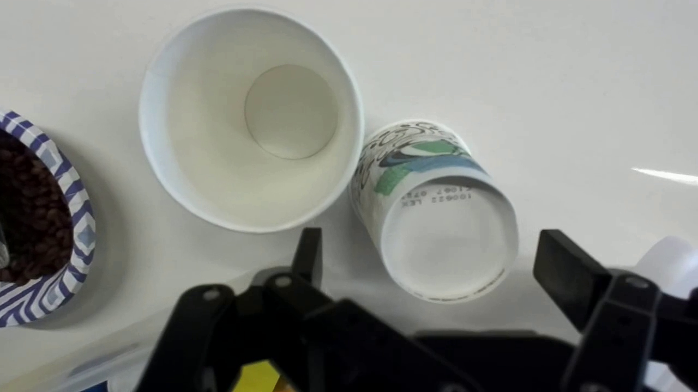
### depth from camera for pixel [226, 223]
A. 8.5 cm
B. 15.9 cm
B.

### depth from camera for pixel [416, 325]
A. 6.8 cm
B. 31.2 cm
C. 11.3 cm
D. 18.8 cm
B.

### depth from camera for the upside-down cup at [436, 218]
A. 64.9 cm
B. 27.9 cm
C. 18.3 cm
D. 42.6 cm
C.

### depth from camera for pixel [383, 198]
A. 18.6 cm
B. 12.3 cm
A.

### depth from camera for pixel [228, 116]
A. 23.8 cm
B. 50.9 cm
A.

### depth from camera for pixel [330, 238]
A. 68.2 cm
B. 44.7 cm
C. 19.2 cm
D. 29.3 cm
D.

